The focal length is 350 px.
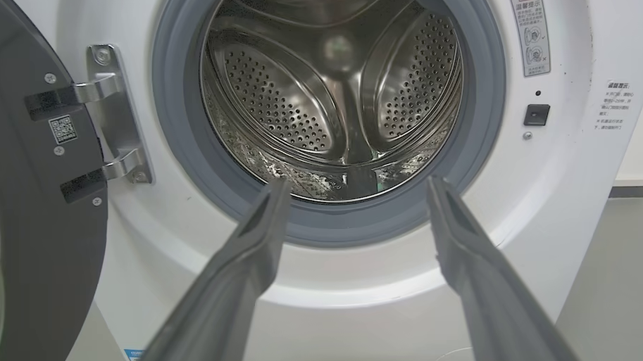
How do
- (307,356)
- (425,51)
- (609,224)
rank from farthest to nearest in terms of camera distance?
(609,224)
(425,51)
(307,356)

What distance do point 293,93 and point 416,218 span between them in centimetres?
44.4

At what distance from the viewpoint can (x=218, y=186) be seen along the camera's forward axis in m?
0.40

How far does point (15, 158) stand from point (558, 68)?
1.521 ft

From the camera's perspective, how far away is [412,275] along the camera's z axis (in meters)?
0.44

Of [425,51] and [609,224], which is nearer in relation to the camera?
[425,51]

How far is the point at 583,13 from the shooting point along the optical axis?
0.26 m

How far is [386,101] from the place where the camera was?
2.363 feet

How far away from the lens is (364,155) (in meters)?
0.79

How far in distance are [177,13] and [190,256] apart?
0.889 feet

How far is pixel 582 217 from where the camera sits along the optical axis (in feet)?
1.17

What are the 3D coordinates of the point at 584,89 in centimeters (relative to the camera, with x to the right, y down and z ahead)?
(24.6, -8.6, 29.2)

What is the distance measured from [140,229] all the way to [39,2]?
0.23 meters

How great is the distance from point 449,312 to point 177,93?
0.41m

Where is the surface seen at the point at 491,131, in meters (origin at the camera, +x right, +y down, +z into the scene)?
(0.174, -0.050, 0.337)

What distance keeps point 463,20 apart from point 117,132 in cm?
35.0

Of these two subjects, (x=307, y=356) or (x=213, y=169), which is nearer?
(x=213, y=169)

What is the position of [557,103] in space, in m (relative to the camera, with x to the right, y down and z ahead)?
(0.234, -0.076, 0.316)

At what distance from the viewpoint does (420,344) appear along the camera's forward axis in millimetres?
480

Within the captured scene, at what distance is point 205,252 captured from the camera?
44.4 cm

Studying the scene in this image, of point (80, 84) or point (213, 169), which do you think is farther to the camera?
point (213, 169)

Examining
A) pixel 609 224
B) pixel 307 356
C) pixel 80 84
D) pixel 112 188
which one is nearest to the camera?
pixel 80 84

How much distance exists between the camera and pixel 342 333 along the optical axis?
47.5cm
